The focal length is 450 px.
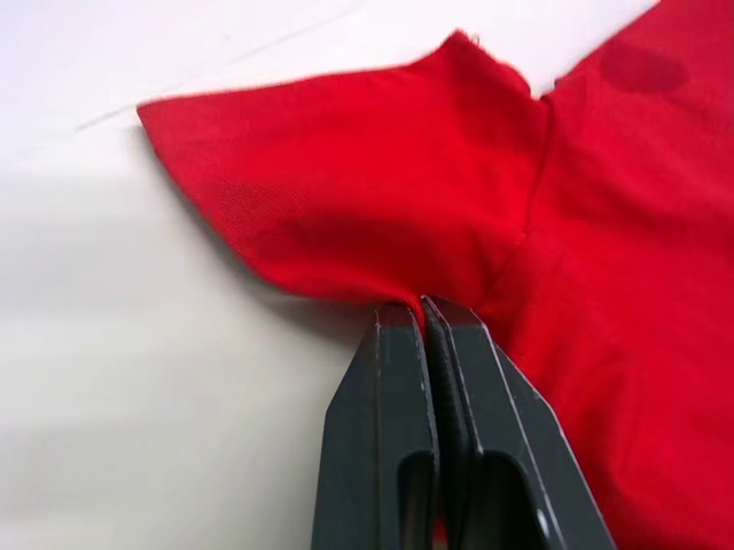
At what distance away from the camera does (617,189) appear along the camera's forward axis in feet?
0.398

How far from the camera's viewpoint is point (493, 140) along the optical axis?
127 millimetres

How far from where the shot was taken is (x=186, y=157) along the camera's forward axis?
4.34 inches

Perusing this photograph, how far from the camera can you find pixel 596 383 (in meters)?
0.088

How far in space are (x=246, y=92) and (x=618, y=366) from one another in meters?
0.112

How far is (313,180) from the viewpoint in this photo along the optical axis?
105 mm

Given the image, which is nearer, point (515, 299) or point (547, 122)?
point (515, 299)

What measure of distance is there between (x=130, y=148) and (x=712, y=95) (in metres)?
0.191

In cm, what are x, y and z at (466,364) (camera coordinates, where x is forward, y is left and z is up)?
(6.7, -1.5, -1.3)

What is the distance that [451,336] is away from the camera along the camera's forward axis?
0.071 metres

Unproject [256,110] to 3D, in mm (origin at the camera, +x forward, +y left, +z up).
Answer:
(118, 29, 43)

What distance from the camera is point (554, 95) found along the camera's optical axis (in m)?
0.140

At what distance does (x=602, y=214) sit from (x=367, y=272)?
0.069 m

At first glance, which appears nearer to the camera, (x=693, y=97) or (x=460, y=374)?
(x=460, y=374)

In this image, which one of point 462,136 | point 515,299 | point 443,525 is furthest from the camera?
point 462,136

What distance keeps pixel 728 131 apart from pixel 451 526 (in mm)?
159

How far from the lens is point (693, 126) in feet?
0.478

